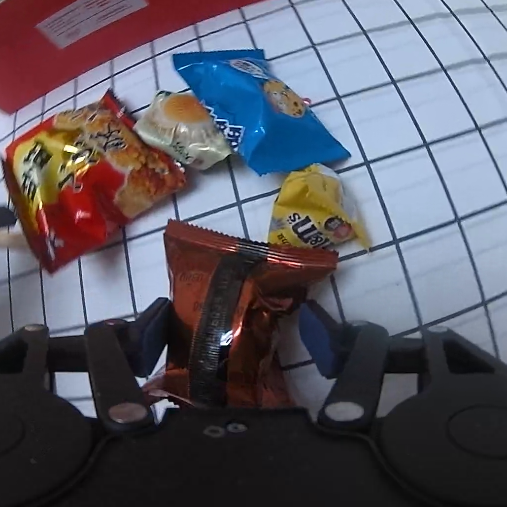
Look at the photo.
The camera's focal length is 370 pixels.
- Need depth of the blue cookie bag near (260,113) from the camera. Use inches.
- roughly 6.8 inches
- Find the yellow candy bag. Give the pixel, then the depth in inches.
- (315,210), 6.5 inches
